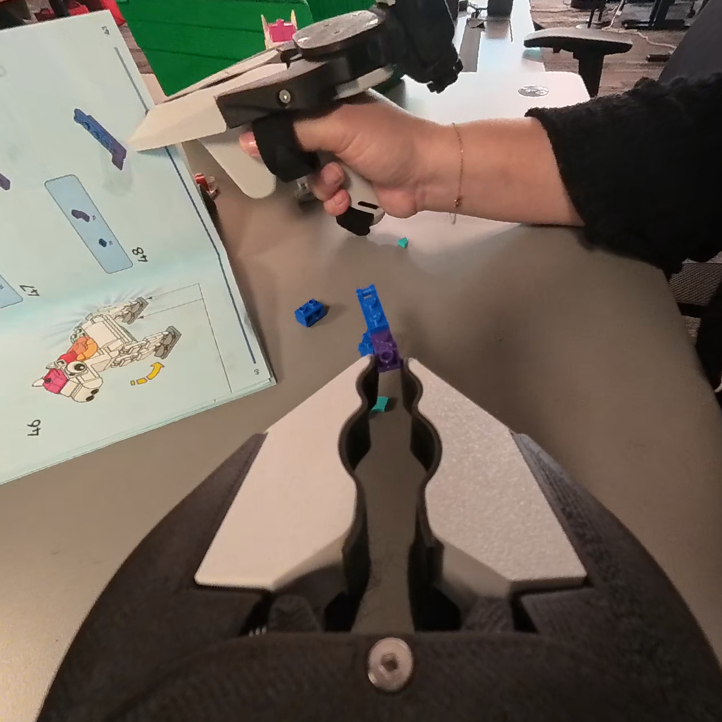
Which would the camera see as farther away: the point at column 707, row 492 or the point at column 296, row 528?
=> the point at column 707, row 492
What's the camera's distance to the blue-purple brick assembly seen at column 378, row 325?
=> 14.9 cm
Which is closest to the camera between the point at column 357, row 585 and the point at column 691, row 198?
=> the point at column 357, row 585
